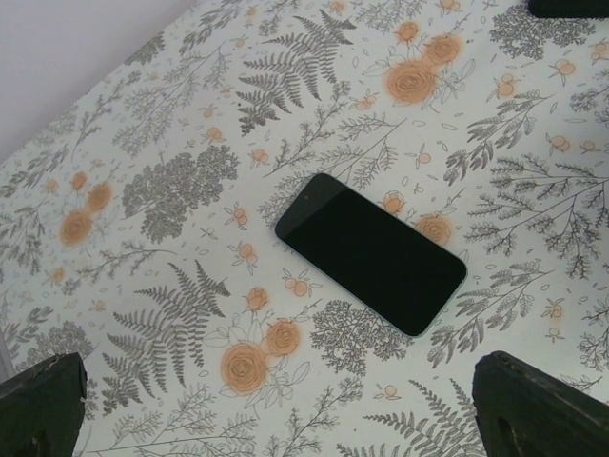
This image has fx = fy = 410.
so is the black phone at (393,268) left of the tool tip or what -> No
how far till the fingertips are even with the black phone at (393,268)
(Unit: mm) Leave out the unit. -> 206
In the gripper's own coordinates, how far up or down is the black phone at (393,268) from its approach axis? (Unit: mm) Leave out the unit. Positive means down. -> 93
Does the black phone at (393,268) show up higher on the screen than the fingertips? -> Yes
